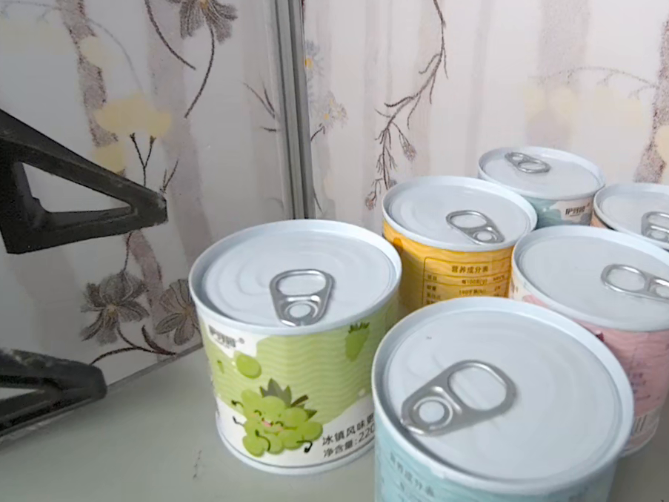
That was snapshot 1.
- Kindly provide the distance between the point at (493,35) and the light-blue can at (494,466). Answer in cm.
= 52.2
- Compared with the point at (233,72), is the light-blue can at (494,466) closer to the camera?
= yes
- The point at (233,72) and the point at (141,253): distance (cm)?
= 27.7
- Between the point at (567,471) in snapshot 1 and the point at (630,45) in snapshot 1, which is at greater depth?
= point at (630,45) in snapshot 1
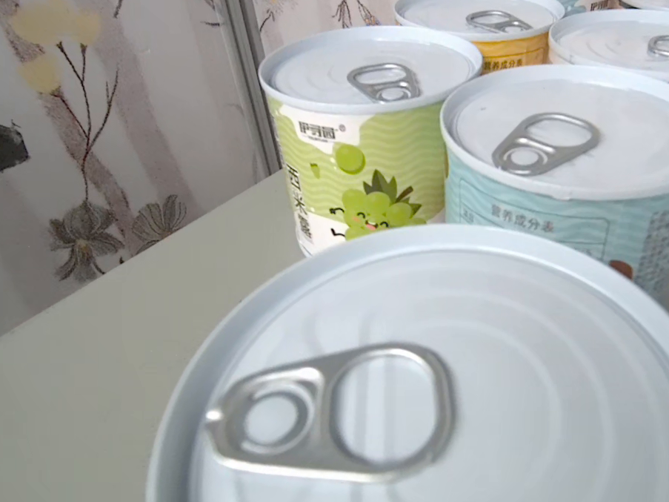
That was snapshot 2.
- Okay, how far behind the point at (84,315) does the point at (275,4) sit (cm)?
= 55.5
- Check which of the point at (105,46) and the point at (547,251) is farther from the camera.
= point at (105,46)
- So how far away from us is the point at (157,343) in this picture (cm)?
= 18.0
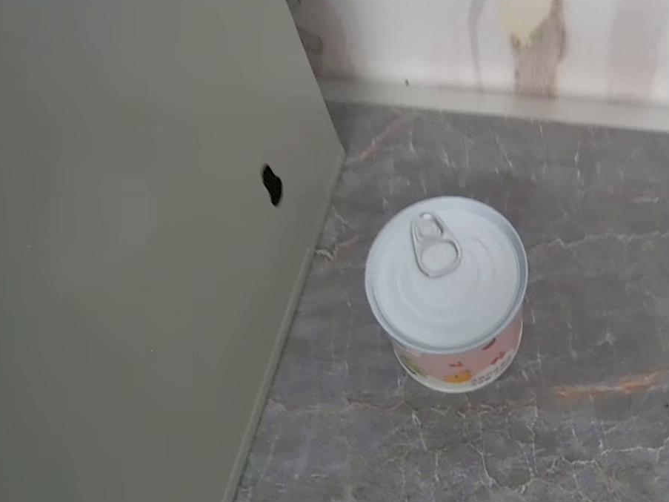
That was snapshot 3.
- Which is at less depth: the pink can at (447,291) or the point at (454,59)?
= pink can at (447,291)
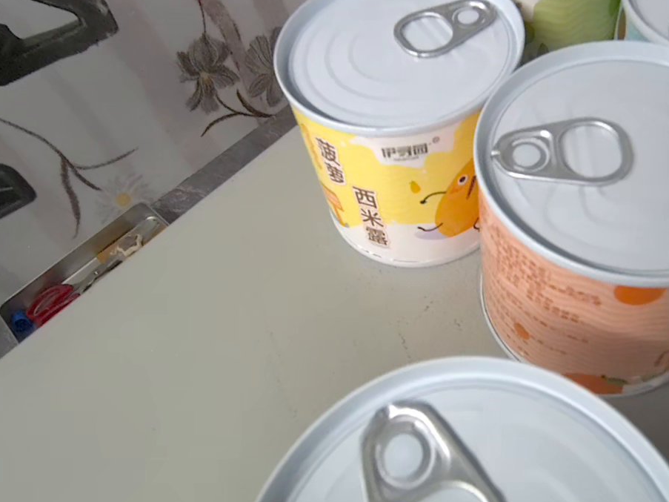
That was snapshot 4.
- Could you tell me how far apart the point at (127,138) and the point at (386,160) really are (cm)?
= 70.0
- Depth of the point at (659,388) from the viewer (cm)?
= 13.2
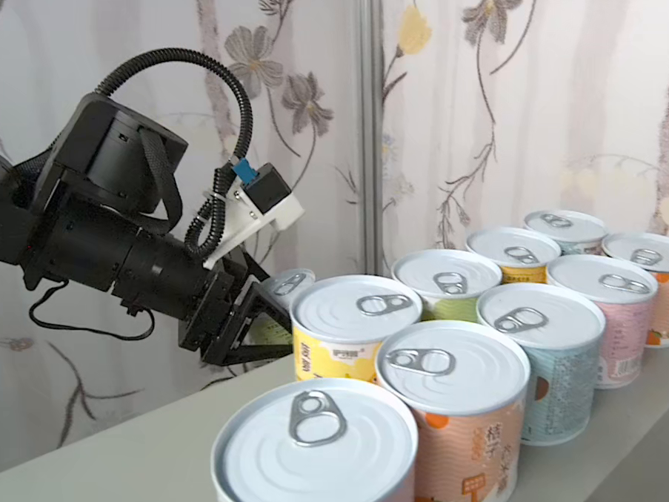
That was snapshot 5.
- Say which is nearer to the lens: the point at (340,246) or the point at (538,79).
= point at (538,79)
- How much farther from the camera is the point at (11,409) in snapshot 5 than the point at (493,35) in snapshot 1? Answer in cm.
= 26.7
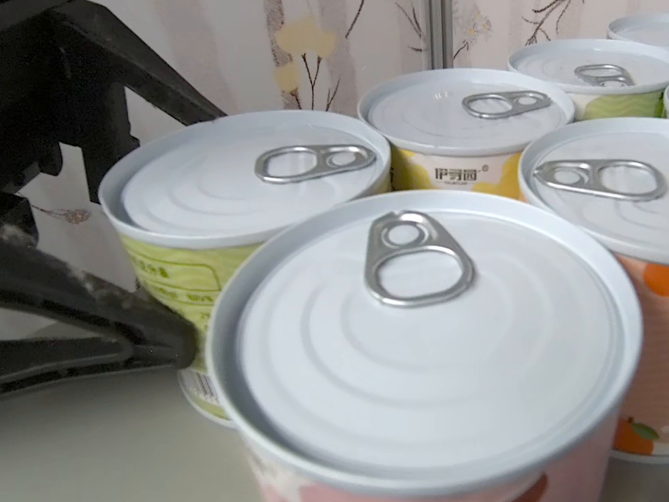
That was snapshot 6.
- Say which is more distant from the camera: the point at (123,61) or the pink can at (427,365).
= point at (123,61)
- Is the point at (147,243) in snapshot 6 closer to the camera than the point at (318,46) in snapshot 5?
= yes
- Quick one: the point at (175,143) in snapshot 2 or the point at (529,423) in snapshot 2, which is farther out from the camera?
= point at (175,143) in snapshot 2
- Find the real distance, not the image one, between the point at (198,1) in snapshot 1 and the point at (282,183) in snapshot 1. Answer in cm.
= 27.7
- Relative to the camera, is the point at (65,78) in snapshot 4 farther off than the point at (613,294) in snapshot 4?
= yes
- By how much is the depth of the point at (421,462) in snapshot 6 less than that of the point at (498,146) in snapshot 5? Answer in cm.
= 66.9
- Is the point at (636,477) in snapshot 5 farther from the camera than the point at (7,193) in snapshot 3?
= yes
